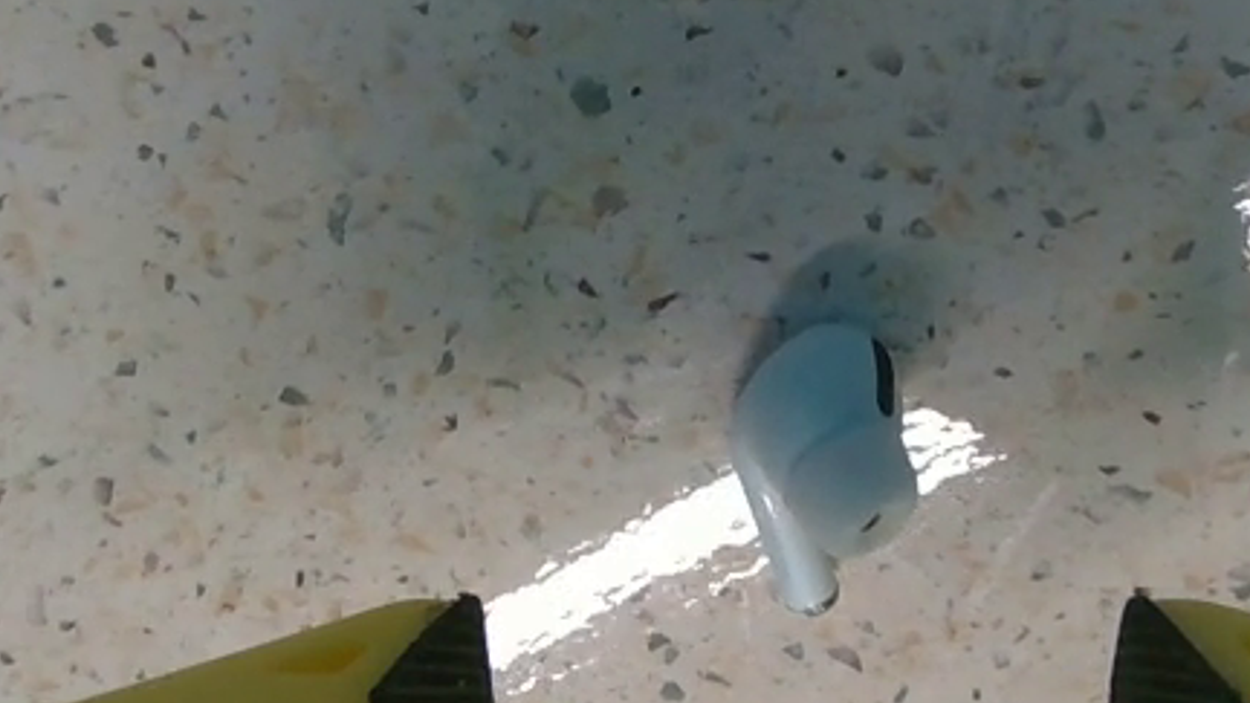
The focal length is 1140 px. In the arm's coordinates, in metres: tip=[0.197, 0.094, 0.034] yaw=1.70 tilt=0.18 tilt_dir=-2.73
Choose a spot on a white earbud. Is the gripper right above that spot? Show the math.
White earbud: pixel (823, 452)
Where the gripper would land: (806, 549)
Offset right in the image ~ 0.001 m
Offset up in the image ~ 0.010 m
Image right, in the arm's axes = (cos(yaw), sin(yaw)) = (cos(1.70), sin(1.70)) = (-0.129, 0.992)
Image up, in the arm's axes = (-sin(yaw), cos(yaw)) = (-0.992, -0.129)
Move = offset right * image right + offset up * image up = 0.001 * (-0.129, 0.992) + 0.010 * (-0.992, -0.129) = (-0.010, 0.000) m
Target = tip + move = (0.197, 0.094) + (-0.010, 0.000) = (0.187, 0.094) m
Length of the move = sqrt((-0.010)**2 + 0.000**2) = 0.010 m
Lined up (within 0.02 m)? 0.010 < 0.02, so yes
